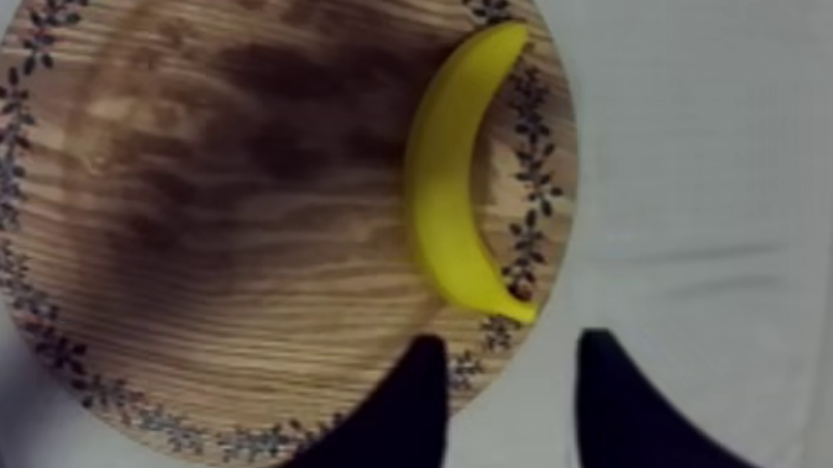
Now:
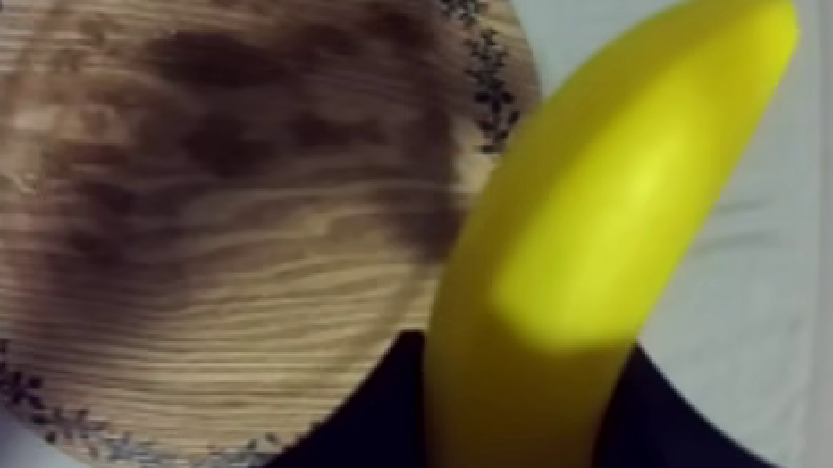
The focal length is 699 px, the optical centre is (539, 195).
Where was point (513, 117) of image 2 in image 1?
[548, 149]
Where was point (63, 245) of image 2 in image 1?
[123, 226]
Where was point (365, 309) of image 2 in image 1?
[395, 313]
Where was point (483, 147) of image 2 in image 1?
[518, 174]
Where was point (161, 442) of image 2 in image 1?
[191, 417]
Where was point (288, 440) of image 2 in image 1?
[311, 428]
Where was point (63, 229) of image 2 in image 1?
[125, 211]
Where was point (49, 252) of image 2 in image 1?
[108, 231]
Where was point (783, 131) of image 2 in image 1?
[798, 183]
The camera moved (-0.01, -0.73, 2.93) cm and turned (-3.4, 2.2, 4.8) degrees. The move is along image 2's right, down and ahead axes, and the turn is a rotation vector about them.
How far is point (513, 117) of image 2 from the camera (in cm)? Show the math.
In image 1: (548, 149)
Lens distortion: small
With the camera's turn undone = (548, 149) rotated by (3.4, -2.2, -4.8) degrees = (516, 108)
Disparity in y = 108 - 117 = -9 px, too small to triangulate
Depth by eye: about 32.6 cm
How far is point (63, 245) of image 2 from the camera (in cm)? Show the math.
In image 1: (123, 226)
Lens distortion: too large to triangulate
Depth by eye: about 25.1 cm
